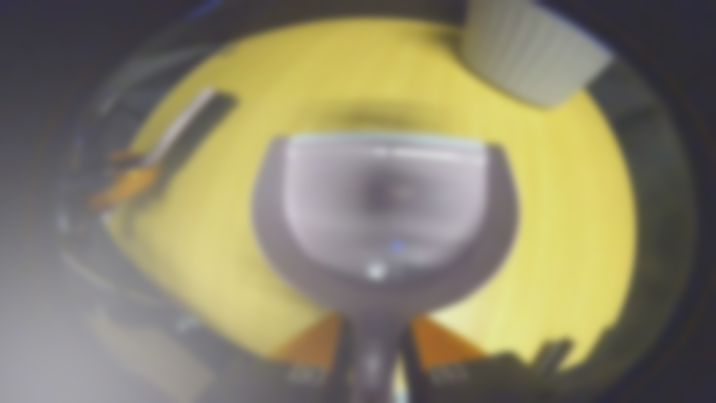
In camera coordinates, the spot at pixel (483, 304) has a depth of 0.14 meters.
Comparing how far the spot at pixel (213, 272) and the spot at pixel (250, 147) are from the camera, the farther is the spot at pixel (250, 147).
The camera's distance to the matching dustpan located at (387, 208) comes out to 0.16 meters.
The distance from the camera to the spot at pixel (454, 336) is 0.08 meters.
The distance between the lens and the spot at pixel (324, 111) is 0.21 meters.
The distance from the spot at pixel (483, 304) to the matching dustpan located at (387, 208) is 0.12 meters.
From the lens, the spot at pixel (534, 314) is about 0.12 meters away.
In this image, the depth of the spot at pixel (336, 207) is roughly 0.17 meters.
